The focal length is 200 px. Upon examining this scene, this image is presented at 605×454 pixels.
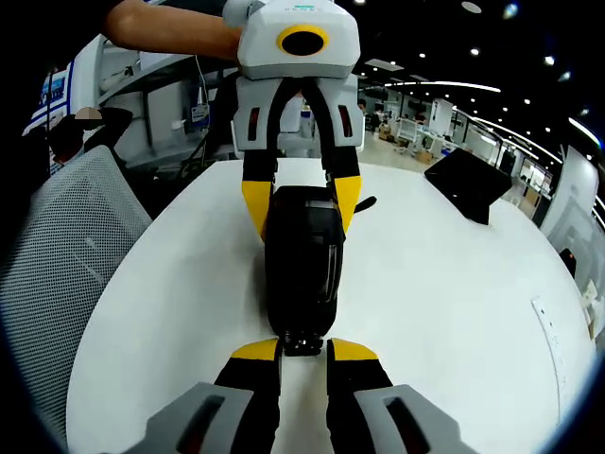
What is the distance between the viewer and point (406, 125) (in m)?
3.800

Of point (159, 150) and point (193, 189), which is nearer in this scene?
point (193, 189)

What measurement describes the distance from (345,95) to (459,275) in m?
0.233

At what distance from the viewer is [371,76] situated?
12.954ft

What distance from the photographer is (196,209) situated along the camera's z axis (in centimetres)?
27.4

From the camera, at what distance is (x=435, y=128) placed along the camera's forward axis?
385.4 cm

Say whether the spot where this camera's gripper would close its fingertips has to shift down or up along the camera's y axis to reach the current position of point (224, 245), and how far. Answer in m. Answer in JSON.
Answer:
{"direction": "up", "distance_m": 0.056}

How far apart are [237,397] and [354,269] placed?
16.8cm

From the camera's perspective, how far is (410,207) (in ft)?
1.010

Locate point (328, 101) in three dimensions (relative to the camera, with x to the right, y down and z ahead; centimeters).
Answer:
(1.7, -10.1, 12.0)

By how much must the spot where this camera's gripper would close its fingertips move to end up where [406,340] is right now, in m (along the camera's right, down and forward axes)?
(0.080, 0.021, 0.010)

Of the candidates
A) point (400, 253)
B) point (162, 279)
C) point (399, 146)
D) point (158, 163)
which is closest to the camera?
point (162, 279)

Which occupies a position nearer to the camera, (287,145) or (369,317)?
(369,317)

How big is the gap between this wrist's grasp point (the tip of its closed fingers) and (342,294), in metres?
0.056

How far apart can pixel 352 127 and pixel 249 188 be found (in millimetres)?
87

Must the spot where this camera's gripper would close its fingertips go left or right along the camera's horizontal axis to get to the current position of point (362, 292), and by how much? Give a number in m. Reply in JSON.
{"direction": "right", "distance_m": 0.048}

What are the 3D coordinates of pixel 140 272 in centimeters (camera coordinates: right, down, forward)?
(-19.0, 3.7, 17.0)

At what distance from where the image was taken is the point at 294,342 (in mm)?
116

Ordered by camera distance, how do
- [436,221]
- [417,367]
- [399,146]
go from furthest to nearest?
[399,146], [436,221], [417,367]

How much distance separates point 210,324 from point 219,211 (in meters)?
0.179

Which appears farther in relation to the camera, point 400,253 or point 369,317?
point 400,253

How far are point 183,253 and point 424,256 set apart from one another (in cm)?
28.7

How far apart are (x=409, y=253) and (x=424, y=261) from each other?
22mm

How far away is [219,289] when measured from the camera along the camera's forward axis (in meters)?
0.168

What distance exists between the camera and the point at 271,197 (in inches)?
5.34

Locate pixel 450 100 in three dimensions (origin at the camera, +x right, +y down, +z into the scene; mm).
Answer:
(3803, -3669, 3226)

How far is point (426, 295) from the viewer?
0.170 m
